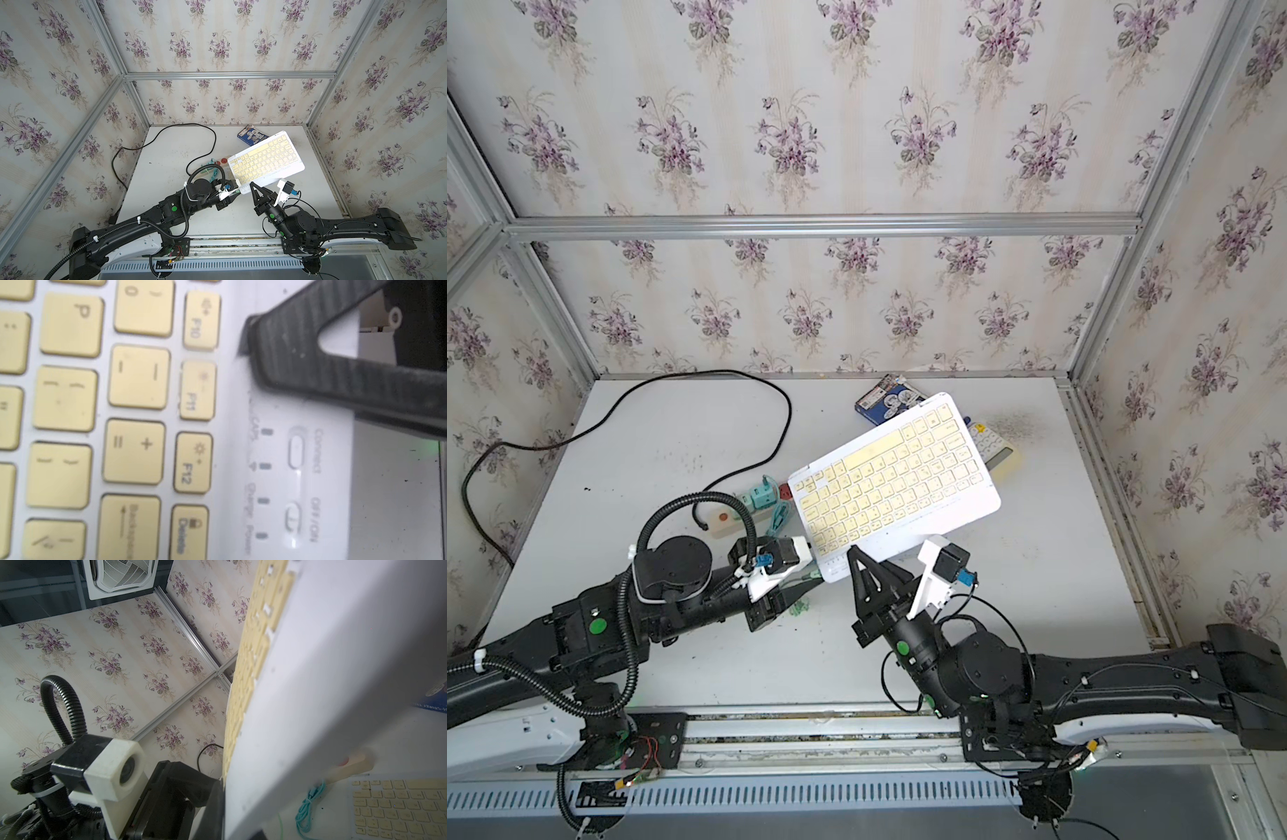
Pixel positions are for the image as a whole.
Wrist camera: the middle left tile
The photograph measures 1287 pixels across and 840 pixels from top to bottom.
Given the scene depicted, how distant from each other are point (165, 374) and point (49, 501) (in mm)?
38

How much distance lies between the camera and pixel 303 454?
7.8 centimetres

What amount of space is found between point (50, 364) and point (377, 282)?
77 millimetres

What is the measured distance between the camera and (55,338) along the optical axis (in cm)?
7.5

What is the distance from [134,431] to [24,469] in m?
0.026

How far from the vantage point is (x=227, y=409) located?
0.257ft

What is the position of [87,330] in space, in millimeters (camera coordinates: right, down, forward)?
(-33, -20, 76)

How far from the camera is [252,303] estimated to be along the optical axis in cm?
8.2

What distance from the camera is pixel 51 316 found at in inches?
2.97

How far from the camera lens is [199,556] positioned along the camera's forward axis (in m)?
0.073

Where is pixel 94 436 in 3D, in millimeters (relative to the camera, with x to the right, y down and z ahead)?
(-31, 4, 74)

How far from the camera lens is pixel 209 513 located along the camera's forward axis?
0.244 feet

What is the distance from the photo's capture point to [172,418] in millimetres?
76

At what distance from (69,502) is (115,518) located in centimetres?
1.1

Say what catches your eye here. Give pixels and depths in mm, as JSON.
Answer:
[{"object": "wireless keyboard", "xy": [2, 369], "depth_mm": 72}]
